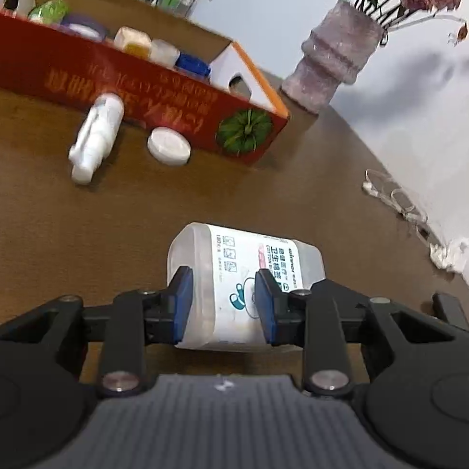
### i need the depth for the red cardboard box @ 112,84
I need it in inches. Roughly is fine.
~11 in

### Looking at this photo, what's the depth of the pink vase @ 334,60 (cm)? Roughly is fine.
~65 cm

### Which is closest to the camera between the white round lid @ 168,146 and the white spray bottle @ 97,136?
the white spray bottle

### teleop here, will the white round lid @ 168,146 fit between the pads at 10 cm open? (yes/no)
yes

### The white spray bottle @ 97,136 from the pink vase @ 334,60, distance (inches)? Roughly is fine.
~22 in

